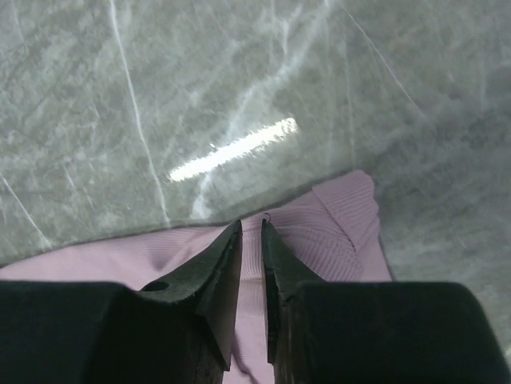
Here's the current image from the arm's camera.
Prompt: Gripper pointing at the pink ribbed cloth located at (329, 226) with under 2 cm of offset from its axis? Write 1 for yes and 0 for no.
Response: 0

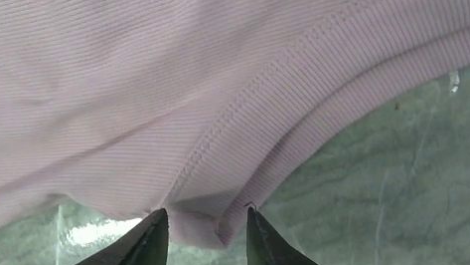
Prompt: Gripper pointing at the pink cloth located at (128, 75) with under 2 cm of offset from its axis? Write 1 for yes and 0 for no.
Response: 0

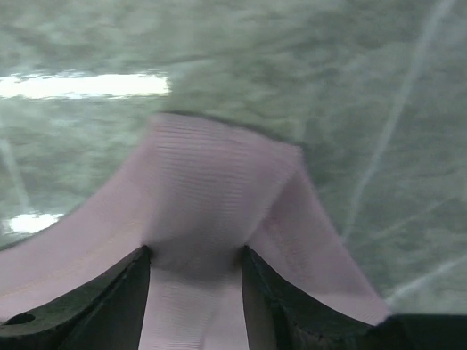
Prompt: Gripper pointing at the pink ribbed cloth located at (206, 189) with under 4 cm of offset from its axis? Write 1 for yes and 0 for no.
Response: 1

